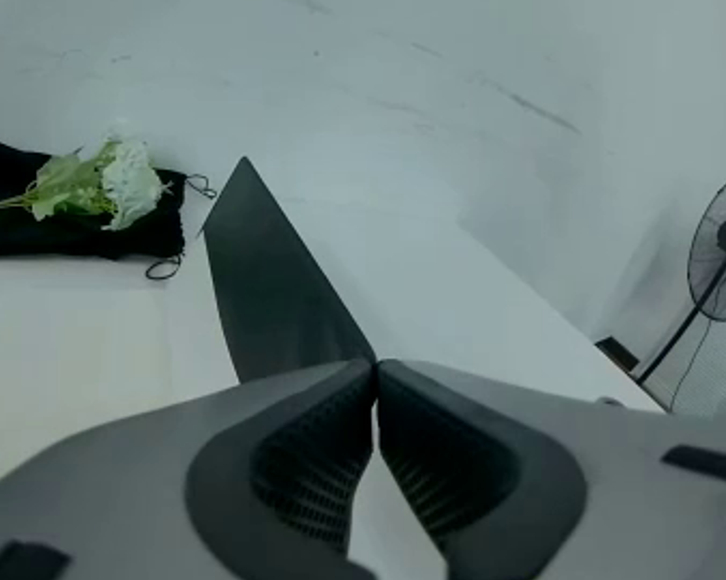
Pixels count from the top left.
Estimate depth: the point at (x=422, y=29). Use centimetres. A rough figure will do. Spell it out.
forty-one centimetres
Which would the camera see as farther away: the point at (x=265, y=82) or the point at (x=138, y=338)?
the point at (x=265, y=82)
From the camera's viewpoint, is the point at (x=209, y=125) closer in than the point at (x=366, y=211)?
yes
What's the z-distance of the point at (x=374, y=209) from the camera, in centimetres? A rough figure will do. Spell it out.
sixty-one centimetres
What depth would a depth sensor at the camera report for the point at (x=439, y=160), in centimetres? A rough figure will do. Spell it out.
fifty-nine centimetres
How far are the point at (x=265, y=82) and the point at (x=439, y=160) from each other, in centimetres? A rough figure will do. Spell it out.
thirty-six centimetres
